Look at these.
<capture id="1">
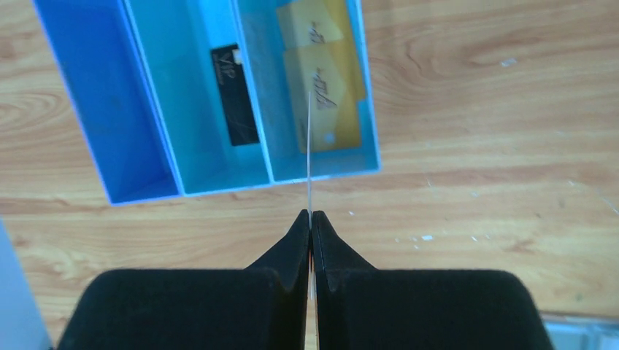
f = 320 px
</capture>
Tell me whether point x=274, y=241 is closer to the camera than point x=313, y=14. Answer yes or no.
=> no
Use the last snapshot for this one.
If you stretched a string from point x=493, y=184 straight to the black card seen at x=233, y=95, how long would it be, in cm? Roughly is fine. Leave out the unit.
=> 23
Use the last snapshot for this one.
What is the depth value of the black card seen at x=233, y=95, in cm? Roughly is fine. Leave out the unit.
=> 28
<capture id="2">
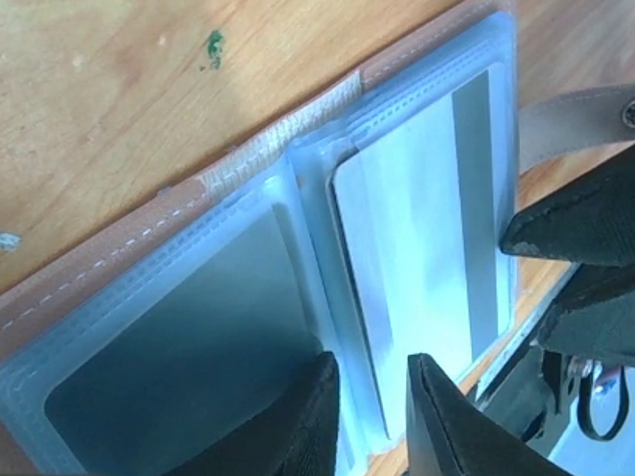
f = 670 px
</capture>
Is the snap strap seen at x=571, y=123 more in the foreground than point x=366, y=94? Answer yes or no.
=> no
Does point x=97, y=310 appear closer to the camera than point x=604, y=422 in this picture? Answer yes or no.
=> yes
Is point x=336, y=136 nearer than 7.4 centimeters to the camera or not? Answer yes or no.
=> no
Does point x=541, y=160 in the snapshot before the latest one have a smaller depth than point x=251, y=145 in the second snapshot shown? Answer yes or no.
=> no
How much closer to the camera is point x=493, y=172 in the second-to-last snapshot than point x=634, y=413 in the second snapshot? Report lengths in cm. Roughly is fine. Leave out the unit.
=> 23
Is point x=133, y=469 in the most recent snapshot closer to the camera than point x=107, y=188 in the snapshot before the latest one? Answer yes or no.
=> yes
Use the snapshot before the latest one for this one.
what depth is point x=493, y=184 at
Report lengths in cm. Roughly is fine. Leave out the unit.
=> 25
